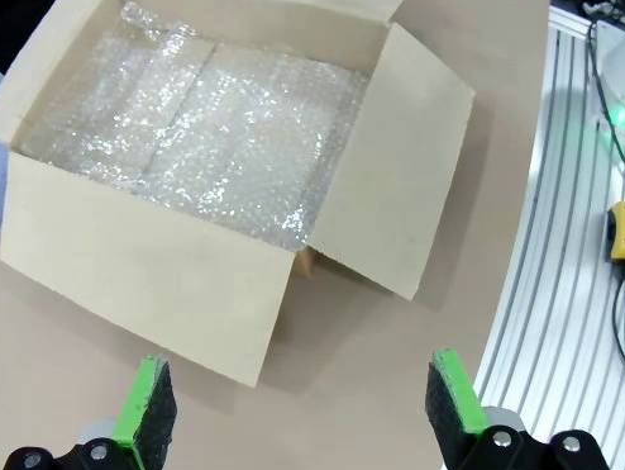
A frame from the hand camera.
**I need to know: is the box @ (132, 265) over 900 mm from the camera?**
No

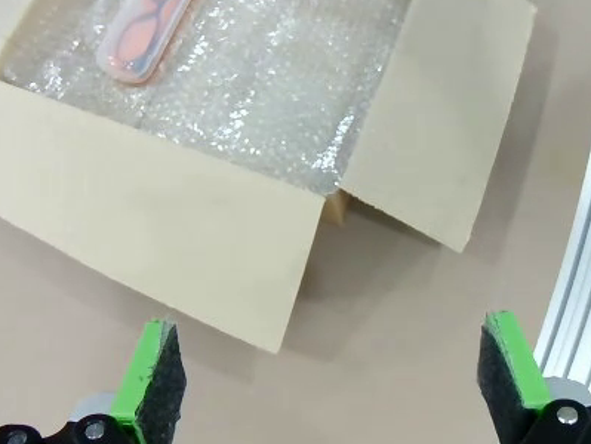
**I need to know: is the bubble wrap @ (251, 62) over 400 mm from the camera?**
Yes

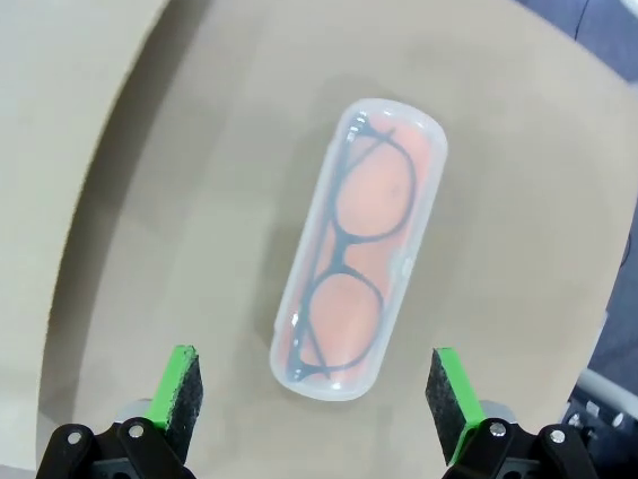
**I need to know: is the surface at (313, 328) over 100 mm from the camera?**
Yes

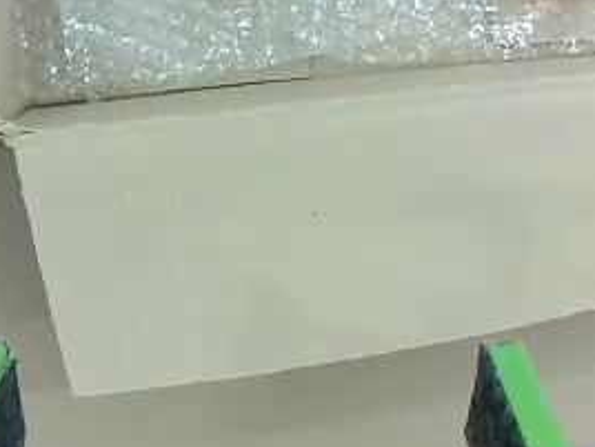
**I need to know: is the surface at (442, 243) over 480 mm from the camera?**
No

